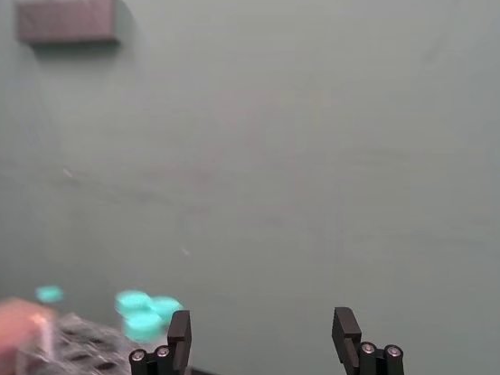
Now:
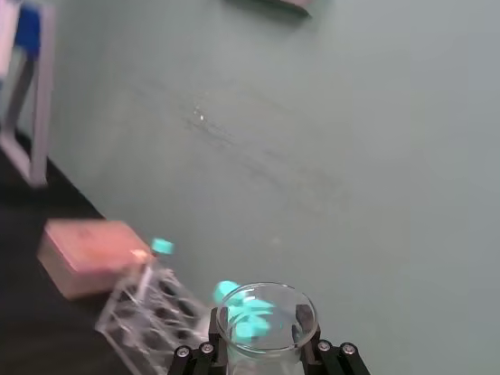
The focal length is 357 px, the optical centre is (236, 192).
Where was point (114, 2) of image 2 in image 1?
out of view
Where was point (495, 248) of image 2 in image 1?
[324, 188]
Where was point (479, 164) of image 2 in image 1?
[296, 121]
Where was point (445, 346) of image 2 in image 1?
[311, 282]
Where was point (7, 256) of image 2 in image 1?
out of view
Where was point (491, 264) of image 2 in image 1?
[325, 201]
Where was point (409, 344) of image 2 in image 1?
[284, 292]
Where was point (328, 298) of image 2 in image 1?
[208, 276]
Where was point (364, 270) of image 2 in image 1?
[232, 239]
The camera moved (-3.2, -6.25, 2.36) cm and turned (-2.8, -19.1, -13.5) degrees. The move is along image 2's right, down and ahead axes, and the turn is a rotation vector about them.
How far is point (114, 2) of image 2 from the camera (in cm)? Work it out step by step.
Same point in image 1: out of view, so can't triangulate
Depth ≈ 103.0 cm
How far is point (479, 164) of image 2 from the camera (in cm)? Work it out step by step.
Same point in image 1: (296, 121)
Lens distortion: small
With the camera's turn undone = (296, 121) rotated by (2.8, 19.1, 13.5) degrees = (452, 126)
Disparity in y = 126 − 164 = -38 px
Pixels from centre = 126 − 192 = -66 px
Depth = (focal length × move down − pixels from centre × move ahead) / disparity = (357 × (-6.25) − (-66) × 2.36) / (-38) = (-2231.25 − (-155.76)) / (-38) = -2075.49 / (-38) = 54.6 cm
